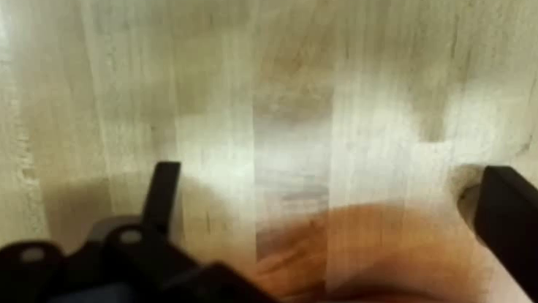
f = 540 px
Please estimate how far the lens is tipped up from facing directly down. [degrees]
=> 28 deg
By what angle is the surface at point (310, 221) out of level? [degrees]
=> 0 deg
